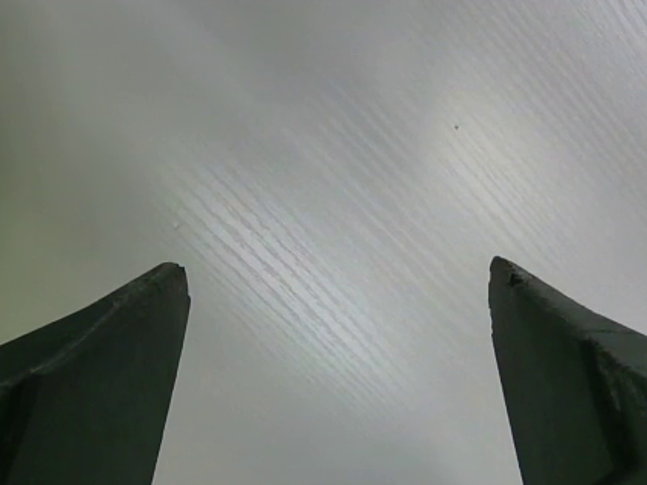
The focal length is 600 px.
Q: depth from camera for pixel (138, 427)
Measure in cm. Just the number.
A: 11.6
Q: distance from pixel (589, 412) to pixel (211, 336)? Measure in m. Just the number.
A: 0.187
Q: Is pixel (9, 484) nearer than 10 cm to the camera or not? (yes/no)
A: yes
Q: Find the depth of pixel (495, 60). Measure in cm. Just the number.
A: 20.5
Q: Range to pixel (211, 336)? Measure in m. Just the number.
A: 0.254
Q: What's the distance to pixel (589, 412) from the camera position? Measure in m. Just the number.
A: 0.089
